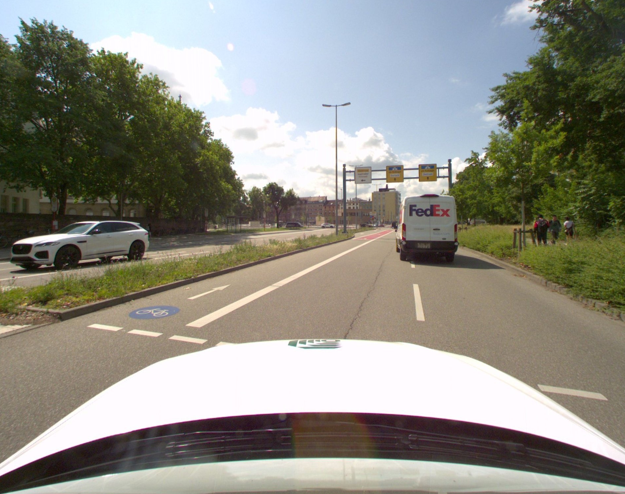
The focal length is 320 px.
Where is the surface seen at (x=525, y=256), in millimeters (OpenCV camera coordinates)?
(6039, 232, 9186)

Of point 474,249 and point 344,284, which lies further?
point 474,249

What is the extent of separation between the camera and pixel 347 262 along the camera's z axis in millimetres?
11868

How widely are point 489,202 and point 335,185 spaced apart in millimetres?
36473

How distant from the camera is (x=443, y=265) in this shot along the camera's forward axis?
36.5 ft

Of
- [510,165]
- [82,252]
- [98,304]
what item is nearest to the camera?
[98,304]

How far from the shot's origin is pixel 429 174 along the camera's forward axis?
32065 mm

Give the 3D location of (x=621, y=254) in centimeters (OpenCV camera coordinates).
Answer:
(558, 12, 586)

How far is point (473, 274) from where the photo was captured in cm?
926

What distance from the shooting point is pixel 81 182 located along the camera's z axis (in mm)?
25585

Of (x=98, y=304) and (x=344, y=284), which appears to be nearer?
(x=98, y=304)

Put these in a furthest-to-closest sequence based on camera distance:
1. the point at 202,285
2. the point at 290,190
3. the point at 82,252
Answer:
1. the point at 290,190
2. the point at 82,252
3. the point at 202,285

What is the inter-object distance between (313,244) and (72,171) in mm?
17443

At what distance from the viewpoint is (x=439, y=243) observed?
11410 mm

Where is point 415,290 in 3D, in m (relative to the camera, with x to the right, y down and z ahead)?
(2.24, 0.90, 7.09)

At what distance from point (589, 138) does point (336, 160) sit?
17954mm

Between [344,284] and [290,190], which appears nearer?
[344,284]

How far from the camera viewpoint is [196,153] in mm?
32064

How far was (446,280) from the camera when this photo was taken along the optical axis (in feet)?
27.2

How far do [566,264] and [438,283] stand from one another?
2.61 meters

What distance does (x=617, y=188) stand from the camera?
16344 millimetres

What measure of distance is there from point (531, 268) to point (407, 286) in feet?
10.7

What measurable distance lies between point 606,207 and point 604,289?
52.3ft
